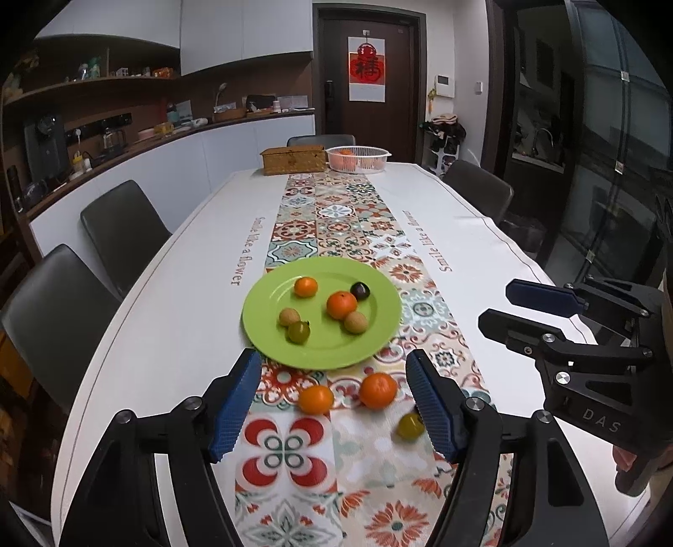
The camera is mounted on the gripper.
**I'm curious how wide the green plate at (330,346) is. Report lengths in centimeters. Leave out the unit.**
21.6

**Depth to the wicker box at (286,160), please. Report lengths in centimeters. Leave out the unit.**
93.3

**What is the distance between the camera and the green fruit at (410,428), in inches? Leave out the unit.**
8.4

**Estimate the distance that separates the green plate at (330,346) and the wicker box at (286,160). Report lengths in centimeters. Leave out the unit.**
86.4

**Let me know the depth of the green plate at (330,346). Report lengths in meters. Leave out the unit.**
0.314

